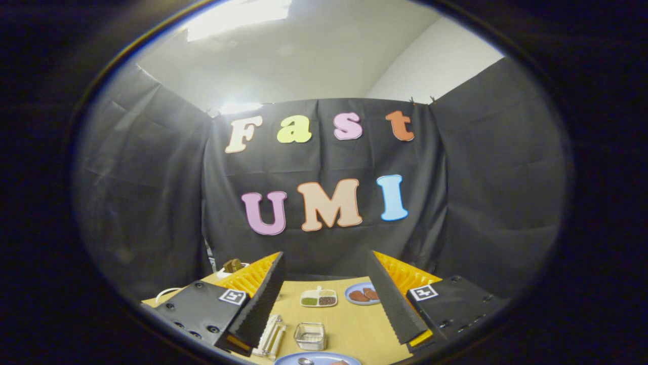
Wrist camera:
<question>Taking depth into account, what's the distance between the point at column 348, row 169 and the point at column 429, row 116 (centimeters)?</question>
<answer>Roughly 83.0 centimeters.</answer>
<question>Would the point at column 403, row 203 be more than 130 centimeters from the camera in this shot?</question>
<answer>no</answer>
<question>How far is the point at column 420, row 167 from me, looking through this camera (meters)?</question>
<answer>0.932 meters from the camera.</answer>
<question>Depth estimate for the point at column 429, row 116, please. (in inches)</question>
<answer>Roughly 38.8 inches.</answer>
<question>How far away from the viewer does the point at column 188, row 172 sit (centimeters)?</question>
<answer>The point at column 188, row 172 sits about 82.6 centimeters away.</answer>
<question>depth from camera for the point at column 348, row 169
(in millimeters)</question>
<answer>Depth: 973 millimeters.</answer>
